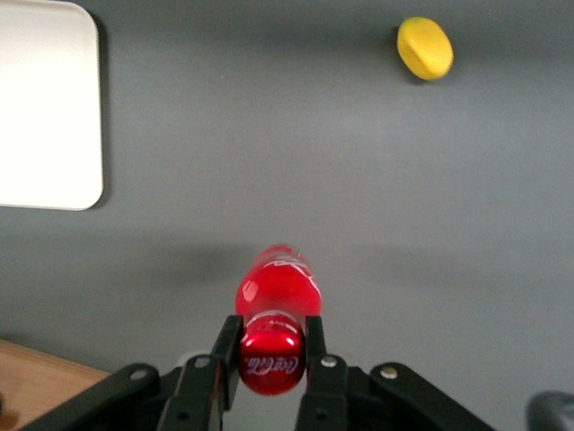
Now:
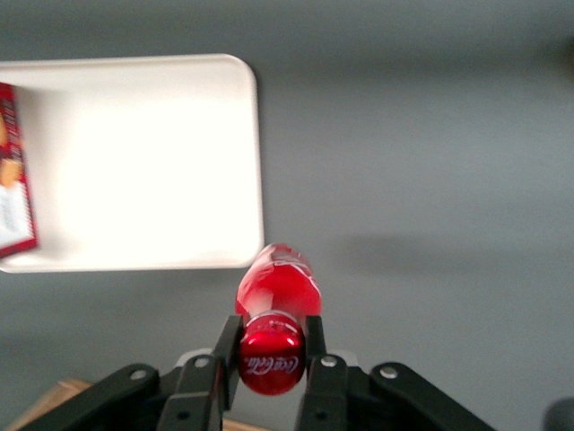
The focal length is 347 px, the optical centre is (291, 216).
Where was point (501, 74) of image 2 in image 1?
[325, 51]
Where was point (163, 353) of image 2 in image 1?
[4, 284]
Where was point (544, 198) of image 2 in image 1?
[362, 169]
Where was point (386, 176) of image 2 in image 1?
[219, 134]
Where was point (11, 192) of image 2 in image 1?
out of view
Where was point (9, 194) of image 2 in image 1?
out of view
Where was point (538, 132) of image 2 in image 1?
[357, 108]
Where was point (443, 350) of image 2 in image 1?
hidden
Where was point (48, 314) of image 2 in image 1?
out of view
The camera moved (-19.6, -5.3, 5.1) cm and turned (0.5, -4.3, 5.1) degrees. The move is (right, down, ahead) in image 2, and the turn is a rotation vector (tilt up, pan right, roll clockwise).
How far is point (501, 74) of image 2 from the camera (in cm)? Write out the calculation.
In image 1: (325, 51)
Lens distortion: small
With the camera's turn undone = (325, 51) rotated by (-0.5, 4.3, -5.1) degrees = (336, 50)
Shift in x = 336 - 501 = -165 px
Pixels from centre = 336 - 291 = 45 px
Depth = (focal length × move right - pixels from centre × move ahead) / shift = (347 × (-19.6) - 45 × 5.1) / (-165) = (-6801.2 - 229.5) / (-165) = -7030.7 / (-165) = 42.6 cm
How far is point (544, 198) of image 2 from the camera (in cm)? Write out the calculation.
In image 1: (362, 169)
Lens distortion: small
With the camera's turn undone = (362, 169) rotated by (-0.5, 4.3, -5.1) degrees = (385, 164)
Shift in x = 385 - 544 = -159 px
Pixels from centre = 385 - 291 = 94 px
Depth = (focal length × move right - pixels from centre × move ahead) / shift = (347 × (-19.6) - 94 × 5.1) / (-159) = (-6801.2 - 479.4) / (-159) = -7280.6 / (-159) = 45.8 cm
